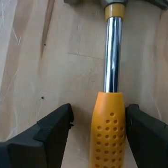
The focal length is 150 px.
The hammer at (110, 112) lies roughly 21 mm from the fingertips.
